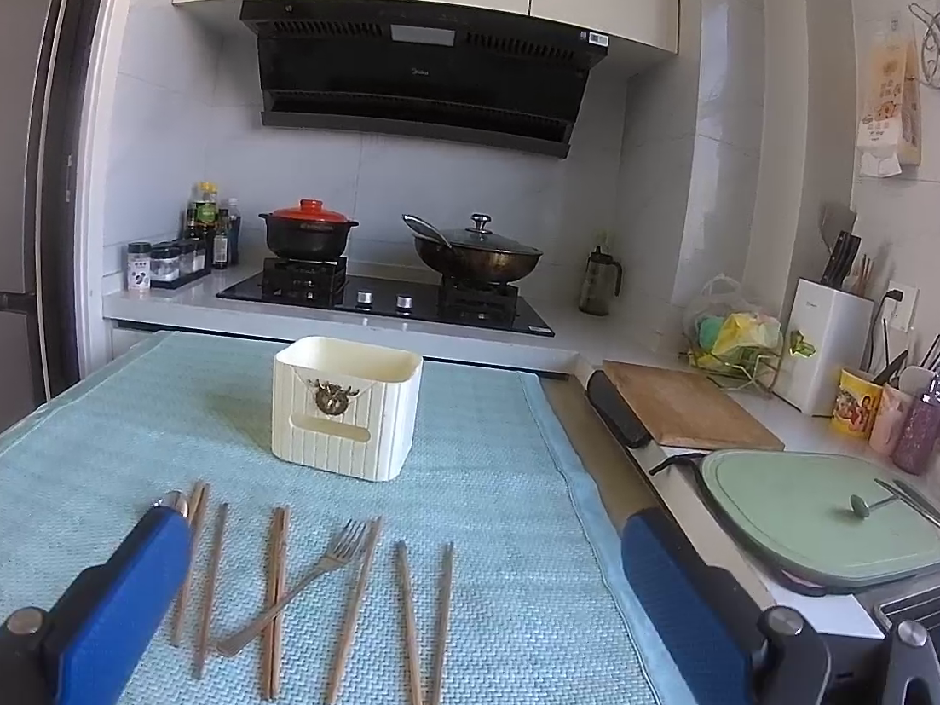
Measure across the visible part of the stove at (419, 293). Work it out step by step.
Actual size ~ 69.6 cm
Endpoints: (257, 275), (531, 307)
Size in the image = sqrt((531 - 257)**2 + (307 - 275)**2) = 276 px
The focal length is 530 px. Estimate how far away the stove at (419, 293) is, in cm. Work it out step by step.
Depth = focal length * actual size / size in the image = 530 * 69.6 / 276 = 133.7 cm
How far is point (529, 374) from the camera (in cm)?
98.8
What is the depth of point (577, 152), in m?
1.412
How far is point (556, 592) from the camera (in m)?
0.427
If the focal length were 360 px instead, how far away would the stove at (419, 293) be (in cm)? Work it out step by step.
Depth = focal length * actual size / size in the image = 360 * 69.6 / 276 = 90.8 cm
